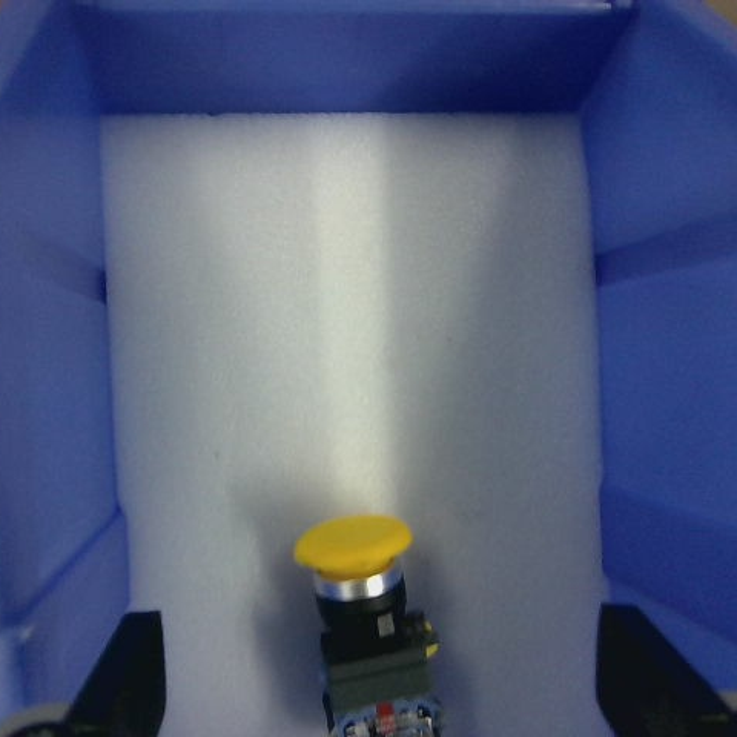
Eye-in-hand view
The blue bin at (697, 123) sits 0.161 m from the gripper's fingertips.
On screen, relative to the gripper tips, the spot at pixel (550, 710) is lower.
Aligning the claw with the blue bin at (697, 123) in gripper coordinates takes 0.092 m to the right and 0.121 m up.
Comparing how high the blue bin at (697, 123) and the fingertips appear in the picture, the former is higher.
